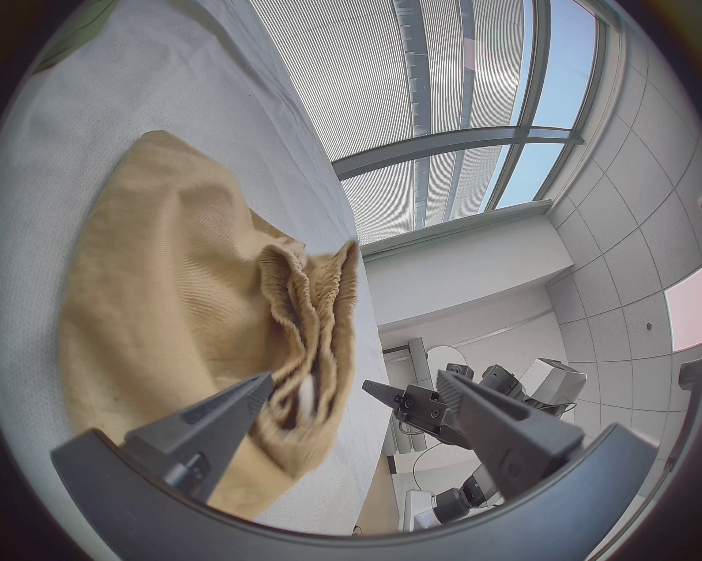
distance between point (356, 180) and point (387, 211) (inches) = 19.3
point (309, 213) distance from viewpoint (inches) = 16.2
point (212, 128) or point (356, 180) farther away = point (356, 180)
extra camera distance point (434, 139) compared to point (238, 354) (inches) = 38.0
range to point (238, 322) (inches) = 5.5
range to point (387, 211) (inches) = 67.1
